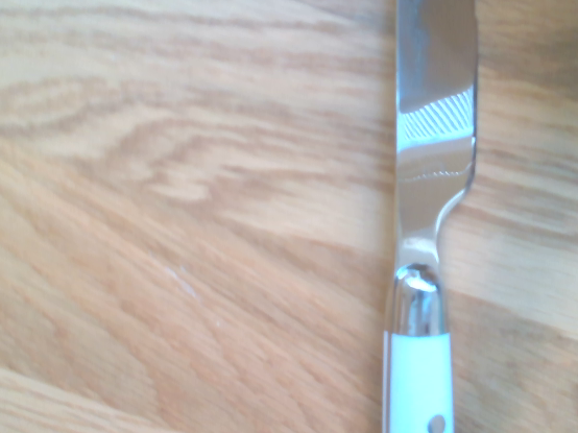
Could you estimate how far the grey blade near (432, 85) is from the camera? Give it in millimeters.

149

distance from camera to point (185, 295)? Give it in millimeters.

159

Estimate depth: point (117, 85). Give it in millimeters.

153

